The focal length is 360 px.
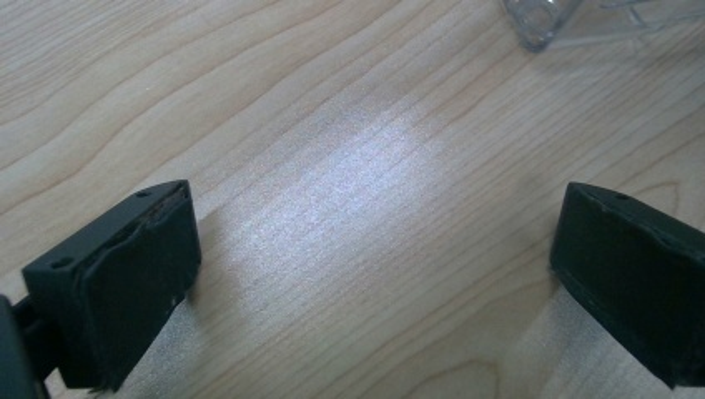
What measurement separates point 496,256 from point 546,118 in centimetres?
4.8

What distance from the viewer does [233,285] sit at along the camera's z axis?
0.312 feet

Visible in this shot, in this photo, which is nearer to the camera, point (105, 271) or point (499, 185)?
point (105, 271)

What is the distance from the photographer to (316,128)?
109 mm

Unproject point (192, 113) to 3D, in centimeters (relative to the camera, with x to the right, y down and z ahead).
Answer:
(-4.9, -2.6, 11.0)

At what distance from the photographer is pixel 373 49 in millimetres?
119

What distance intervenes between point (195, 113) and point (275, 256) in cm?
5.1

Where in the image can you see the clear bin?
(541, 17)

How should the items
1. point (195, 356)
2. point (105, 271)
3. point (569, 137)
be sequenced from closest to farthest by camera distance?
1. point (105, 271)
2. point (195, 356)
3. point (569, 137)

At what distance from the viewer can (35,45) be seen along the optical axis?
11.6 centimetres

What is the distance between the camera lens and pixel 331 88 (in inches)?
4.48

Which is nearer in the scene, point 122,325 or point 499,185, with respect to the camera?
point 122,325

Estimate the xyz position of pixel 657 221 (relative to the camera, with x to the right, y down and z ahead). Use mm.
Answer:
(56, 4, 65)

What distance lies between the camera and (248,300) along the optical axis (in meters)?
0.094

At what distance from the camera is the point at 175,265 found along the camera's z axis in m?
0.077

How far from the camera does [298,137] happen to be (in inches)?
4.27

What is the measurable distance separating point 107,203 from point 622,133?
0.154m

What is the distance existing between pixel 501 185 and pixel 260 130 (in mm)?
73
